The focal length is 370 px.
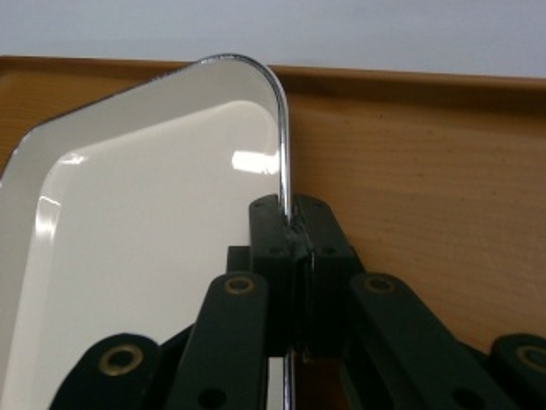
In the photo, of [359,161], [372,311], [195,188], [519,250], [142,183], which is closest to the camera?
[372,311]

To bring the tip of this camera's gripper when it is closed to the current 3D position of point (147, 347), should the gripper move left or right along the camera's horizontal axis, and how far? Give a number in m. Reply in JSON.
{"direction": "left", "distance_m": 0.022}

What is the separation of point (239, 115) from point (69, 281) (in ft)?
0.352

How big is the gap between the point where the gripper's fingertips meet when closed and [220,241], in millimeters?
22

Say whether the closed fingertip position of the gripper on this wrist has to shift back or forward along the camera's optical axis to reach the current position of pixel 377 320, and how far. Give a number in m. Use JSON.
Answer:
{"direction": "back", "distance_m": 0.050}

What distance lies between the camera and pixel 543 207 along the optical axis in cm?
9.2

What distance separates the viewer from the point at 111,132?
17.1cm

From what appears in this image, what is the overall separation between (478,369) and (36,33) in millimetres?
320

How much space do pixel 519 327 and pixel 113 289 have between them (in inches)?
5.26

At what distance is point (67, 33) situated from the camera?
0.769 feet

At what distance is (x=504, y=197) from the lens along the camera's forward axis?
9.7 centimetres

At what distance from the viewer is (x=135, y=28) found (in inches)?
7.84

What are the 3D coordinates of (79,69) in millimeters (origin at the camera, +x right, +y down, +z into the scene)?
(-107, -75, 197)

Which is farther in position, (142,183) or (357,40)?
(142,183)

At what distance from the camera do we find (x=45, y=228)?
0.177 meters

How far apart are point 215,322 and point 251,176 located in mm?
69

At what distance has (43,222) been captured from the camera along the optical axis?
17.8 centimetres

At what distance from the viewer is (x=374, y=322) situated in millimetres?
62

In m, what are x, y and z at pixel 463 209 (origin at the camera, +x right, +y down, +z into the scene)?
(0.050, 0.001, 0.100)

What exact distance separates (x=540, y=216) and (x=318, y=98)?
72 mm

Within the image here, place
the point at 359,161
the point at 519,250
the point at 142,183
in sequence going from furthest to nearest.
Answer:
the point at 142,183 → the point at 359,161 → the point at 519,250

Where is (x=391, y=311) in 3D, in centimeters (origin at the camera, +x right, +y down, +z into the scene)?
(2.0, 1.8, 6.5)

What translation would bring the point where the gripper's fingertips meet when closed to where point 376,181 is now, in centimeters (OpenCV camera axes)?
(2.8, -1.5, -0.1)

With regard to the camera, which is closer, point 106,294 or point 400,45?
point 400,45

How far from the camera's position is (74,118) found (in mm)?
169

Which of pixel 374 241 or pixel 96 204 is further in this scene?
pixel 96 204
